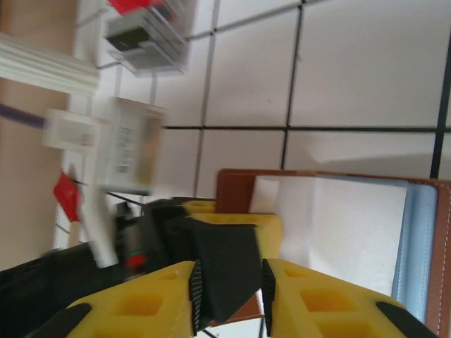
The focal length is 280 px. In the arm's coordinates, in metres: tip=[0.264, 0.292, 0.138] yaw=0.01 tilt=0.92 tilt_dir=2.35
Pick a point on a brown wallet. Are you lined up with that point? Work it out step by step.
Brown wallet: pixel (235, 182)
Where the gripper would land if lowered straight down: (356, 241)
Error right in the image ≈ -0.051 m
Error up in the image ≈ 0.040 m
Image right, in the arm's axes = (cos(yaw), sin(yaw)) = (cos(0.01), sin(0.01)) = (1.000, 0.010)
Image up, in the arm's axes = (-sin(yaw), cos(yaw)) = (-0.010, 1.000)
Move = error right × image right + error up × image up = -0.051 × (1.000, 0.010) + 0.040 × (-0.010, 1.000) = (-0.051, 0.039) m
Goal = tip + move = (0.264, 0.292) + (-0.051, 0.039) = (0.213, 0.331) m
Length of the move = √((-0.051)² + 0.039²) = 0.064 m
Lined up (within 0.02 m)? 0.064 ≥ 0.02, so no
